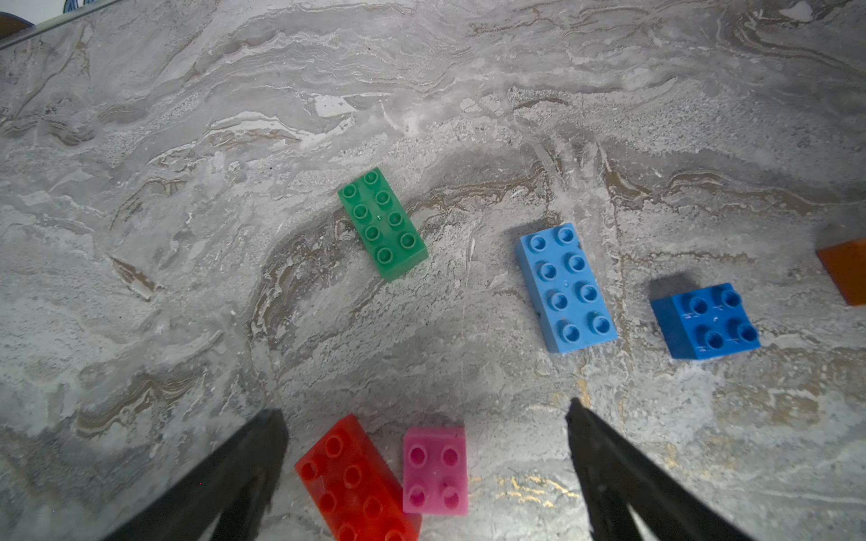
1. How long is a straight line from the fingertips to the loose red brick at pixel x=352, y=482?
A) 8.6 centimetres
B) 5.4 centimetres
A
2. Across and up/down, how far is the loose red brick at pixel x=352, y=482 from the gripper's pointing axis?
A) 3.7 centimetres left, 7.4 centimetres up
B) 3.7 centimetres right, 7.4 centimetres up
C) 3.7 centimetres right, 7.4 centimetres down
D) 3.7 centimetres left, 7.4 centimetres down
D
